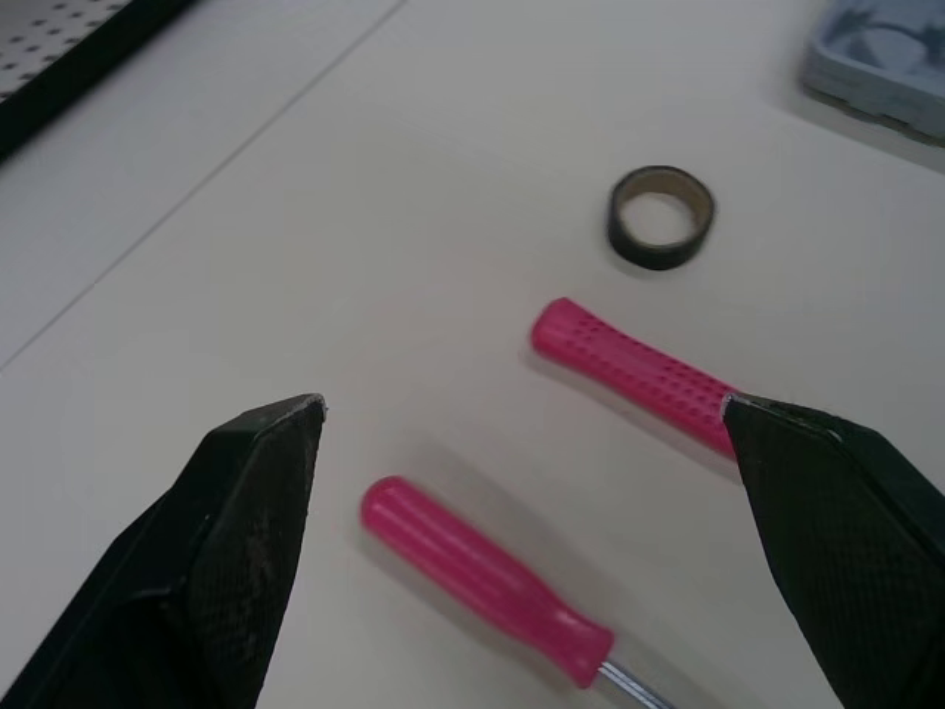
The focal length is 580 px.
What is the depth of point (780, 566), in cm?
8.4
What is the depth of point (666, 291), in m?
0.217
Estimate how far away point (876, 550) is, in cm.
6.4
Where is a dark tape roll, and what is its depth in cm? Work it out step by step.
Location: (660, 177)
Opposite edges: (611, 196), (705, 237)
Size in the image = √((705 - 611)² + (237 - 196)²) = 103 px
Actual size ≈ 3.8 cm
Distance from the camera = focal length · actual size / size in the image = 580 · 3.8 / 103 = 21.4 cm
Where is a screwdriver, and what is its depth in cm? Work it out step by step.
Location: (470, 567)
Opposite edges: (498, 628), (536, 575)
Size in the image = √((536 - 498)² + (628 - 575)²) = 65 px
Actual size ≈ 1.9 cm
Distance from the camera = focal length · actual size / size in the image = 580 · 1.9 / 65 = 17.0 cm
